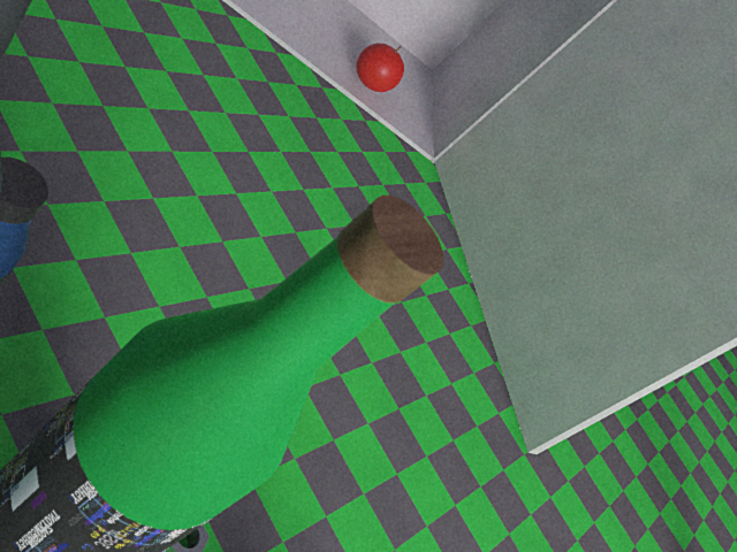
How far off is the bottle at [205, 399] from whoever took this picture? Round it. around 28 centimeters
Measure how far the bottle at [205, 399] and the spot at pixel [411, 179] are from each other. Round it. around 70 centimeters
Where along the depth axis is the spot at pixel [367, 190], counting from the camera? Round it. around 87 centimeters
Distance of the spot at pixel [33, 453] from the lens? Round it. around 33 centimeters
Checking: how far is the spot at pixel [141, 376] from my camera right now? Round it. around 28 centimeters
